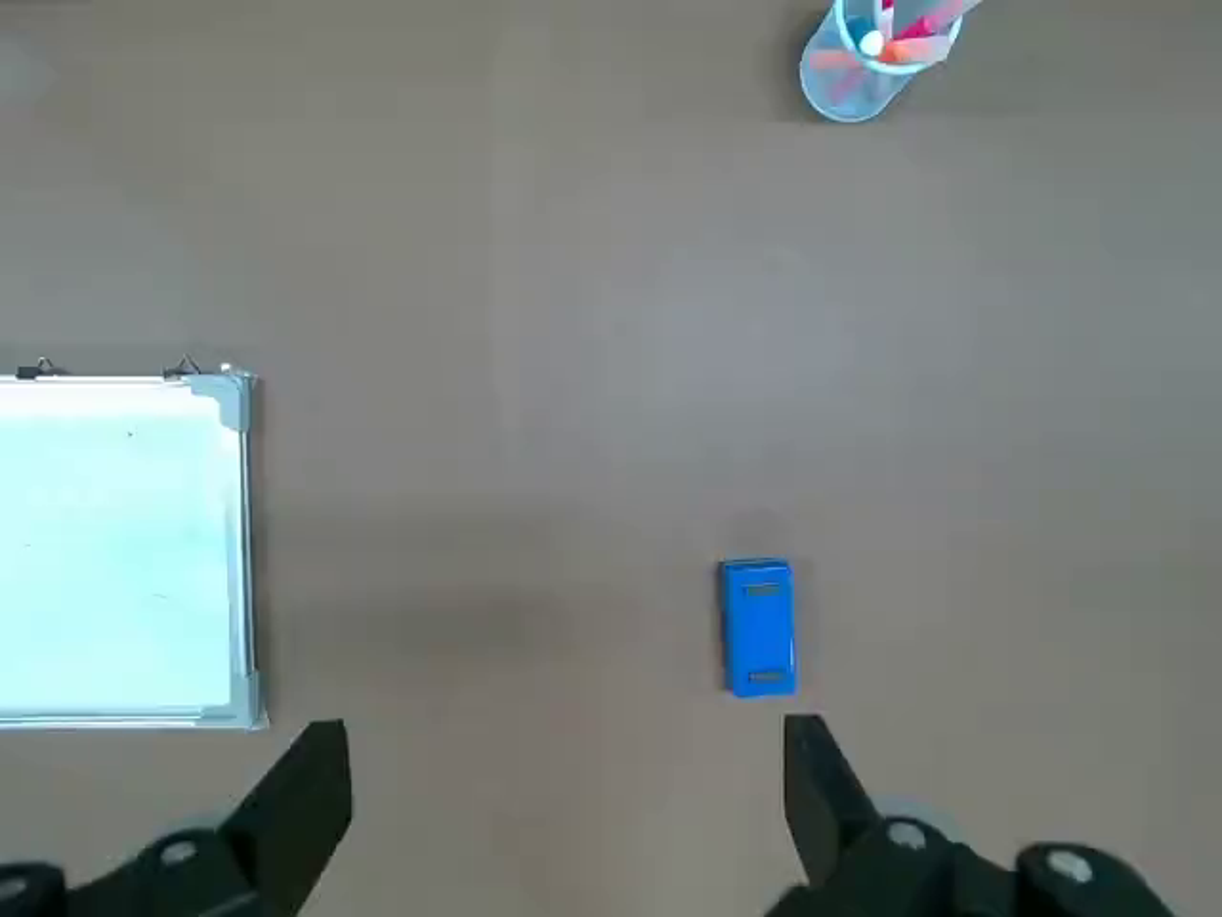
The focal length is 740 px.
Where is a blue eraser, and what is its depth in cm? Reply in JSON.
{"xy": [757, 587], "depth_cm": 59.7}
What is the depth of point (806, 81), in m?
0.594
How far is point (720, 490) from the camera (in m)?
0.624
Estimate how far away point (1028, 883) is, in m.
0.090
